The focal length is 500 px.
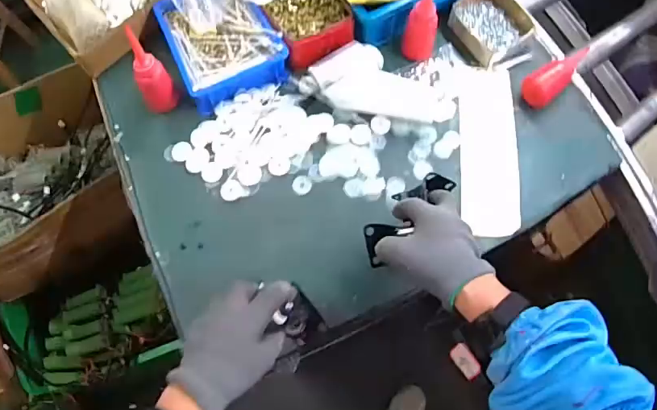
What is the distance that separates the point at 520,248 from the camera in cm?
109.2

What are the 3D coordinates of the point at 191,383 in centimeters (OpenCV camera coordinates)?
(-11.5, 16.5, 41.5)

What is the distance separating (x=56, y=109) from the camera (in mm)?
993

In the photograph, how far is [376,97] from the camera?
0.688 m

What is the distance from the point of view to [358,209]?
656mm

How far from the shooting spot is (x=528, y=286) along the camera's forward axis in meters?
1.186

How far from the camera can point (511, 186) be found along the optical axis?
2.197 feet

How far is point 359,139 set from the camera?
68.1cm

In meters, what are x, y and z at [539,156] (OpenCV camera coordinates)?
(0.316, -0.060, 0.689)

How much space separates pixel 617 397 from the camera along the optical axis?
1.063ft

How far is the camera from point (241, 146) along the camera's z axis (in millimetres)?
678

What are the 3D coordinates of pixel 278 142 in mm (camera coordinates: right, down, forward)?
(-69, -86, 678)

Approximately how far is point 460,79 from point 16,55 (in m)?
1.629
